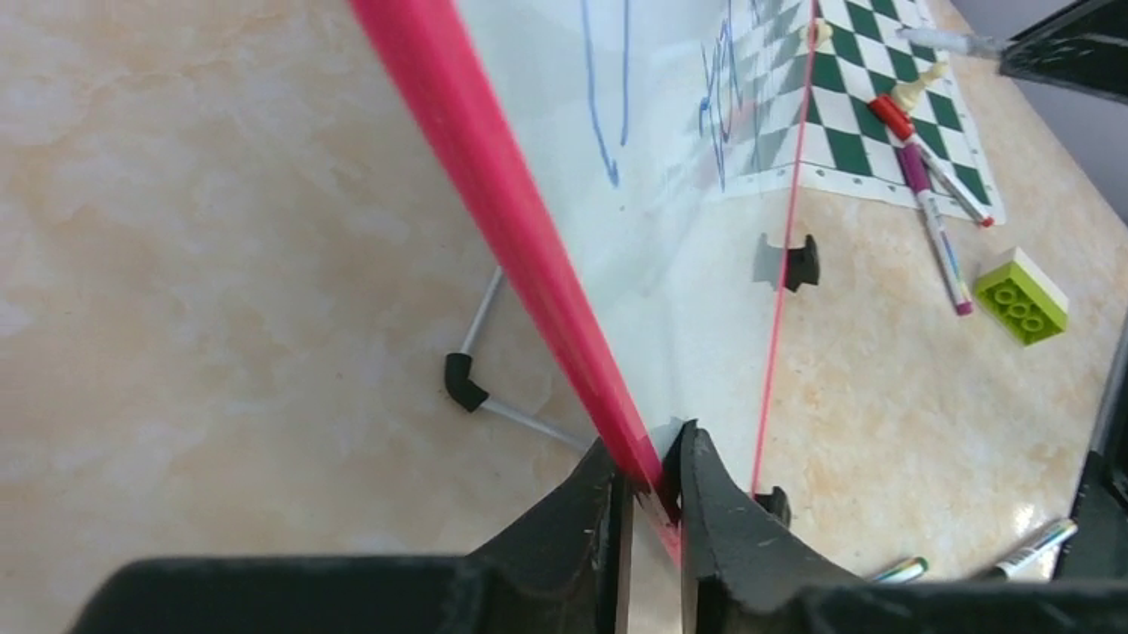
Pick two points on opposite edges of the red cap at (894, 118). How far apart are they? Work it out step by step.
Real size ≈ 3.9 cm
Edges: (876, 100), (911, 135)
Size in the image = √((911 − 876)² + (135 − 100)²) = 49 px
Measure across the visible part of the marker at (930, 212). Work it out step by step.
Real size ≈ 14.0 cm
Edges: (905, 145), (968, 313)
Size in the image = √((968 − 905)² + (313 − 145)²) = 179 px
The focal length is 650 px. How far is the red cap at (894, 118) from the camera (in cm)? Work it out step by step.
Distance from the camera = focal length × real size / size in the image = 650 × 3.9 / 49 = 51.7 cm
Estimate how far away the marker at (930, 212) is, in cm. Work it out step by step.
Distance from the camera = focal length × real size / size in the image = 650 × 14.0 / 179 = 50.8 cm
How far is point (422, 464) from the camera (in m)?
0.255
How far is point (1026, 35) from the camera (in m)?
0.325
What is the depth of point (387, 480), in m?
0.247
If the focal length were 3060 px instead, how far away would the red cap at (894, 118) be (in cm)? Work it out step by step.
Distance from the camera = focal length × real size / size in the image = 3060 × 3.9 / 49 = 243.6 cm
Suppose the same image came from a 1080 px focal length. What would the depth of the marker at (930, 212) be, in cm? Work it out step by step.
Distance from the camera = focal length × real size / size in the image = 1080 × 14.0 / 179 = 84.5 cm
